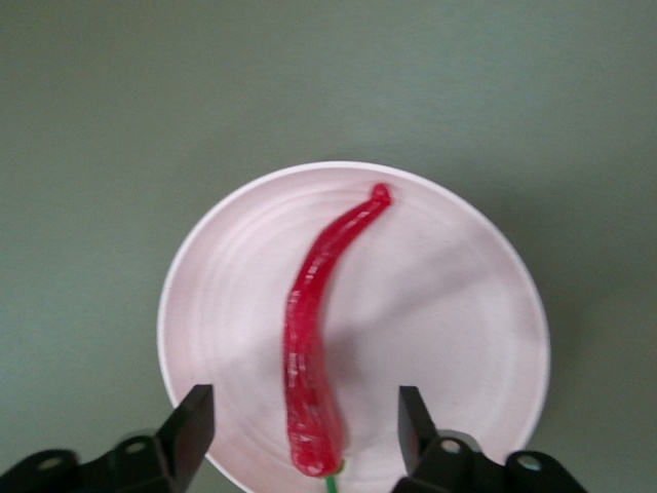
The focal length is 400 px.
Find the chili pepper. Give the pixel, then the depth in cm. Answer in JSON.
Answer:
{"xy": [317, 334], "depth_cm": 21.9}

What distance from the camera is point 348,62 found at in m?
0.193

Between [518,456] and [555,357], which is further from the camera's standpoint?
[555,357]

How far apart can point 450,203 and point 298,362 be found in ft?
0.374

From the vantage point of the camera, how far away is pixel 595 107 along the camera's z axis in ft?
0.595

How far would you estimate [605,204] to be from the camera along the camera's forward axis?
0.190m

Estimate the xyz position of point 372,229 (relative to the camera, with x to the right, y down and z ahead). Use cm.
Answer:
(2.0, -1.1, 20.2)

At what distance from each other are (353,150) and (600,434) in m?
0.203

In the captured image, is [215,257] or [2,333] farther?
[2,333]

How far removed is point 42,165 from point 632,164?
31.3cm

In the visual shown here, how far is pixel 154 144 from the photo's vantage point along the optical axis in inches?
8.56

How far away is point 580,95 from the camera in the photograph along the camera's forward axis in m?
0.181

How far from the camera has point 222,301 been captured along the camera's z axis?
0.219 metres

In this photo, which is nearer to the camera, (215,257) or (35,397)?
(215,257)

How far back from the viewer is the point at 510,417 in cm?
20.6

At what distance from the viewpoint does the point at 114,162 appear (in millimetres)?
223

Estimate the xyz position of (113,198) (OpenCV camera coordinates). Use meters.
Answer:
(-0.126, -0.030, 0.228)

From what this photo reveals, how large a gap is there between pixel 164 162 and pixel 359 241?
4.57 inches
